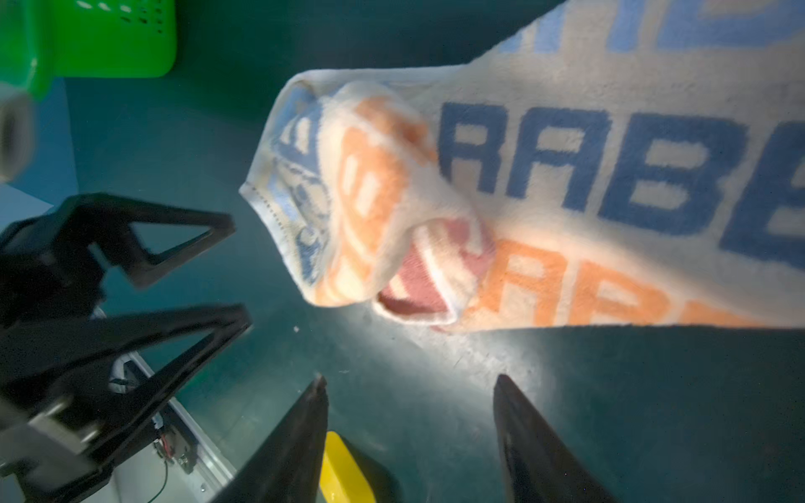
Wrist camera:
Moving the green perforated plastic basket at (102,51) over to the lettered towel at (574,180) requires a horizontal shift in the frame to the right.
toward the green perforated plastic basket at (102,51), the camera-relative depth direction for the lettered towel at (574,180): farther
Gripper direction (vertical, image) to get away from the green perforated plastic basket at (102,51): down.
